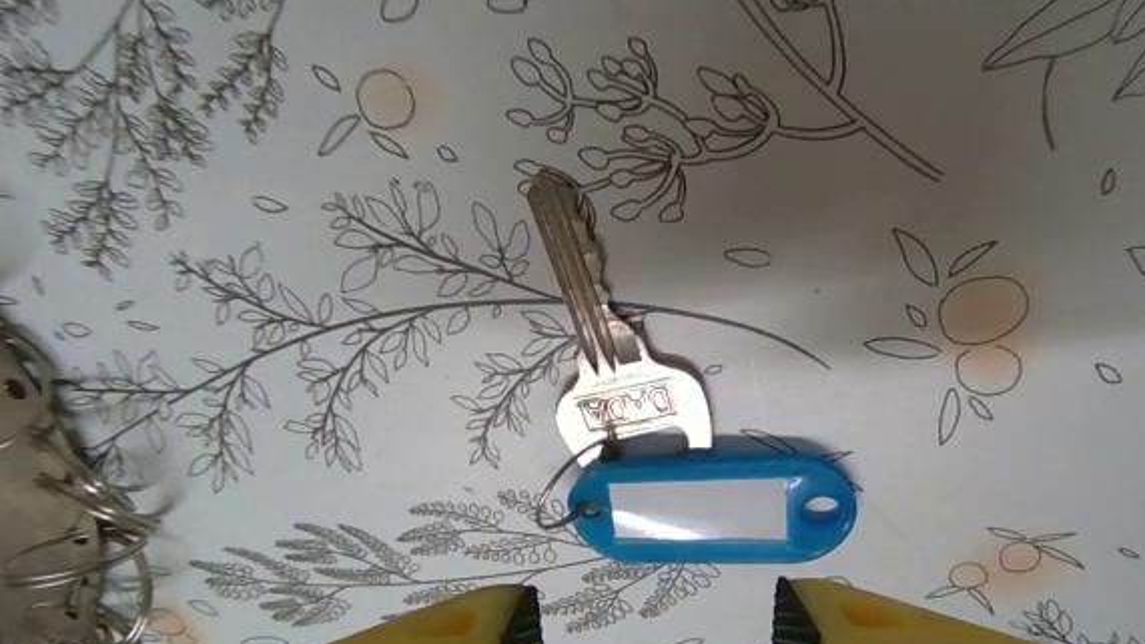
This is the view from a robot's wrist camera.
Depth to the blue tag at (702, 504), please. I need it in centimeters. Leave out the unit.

13.6

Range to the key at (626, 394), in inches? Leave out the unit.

5.1

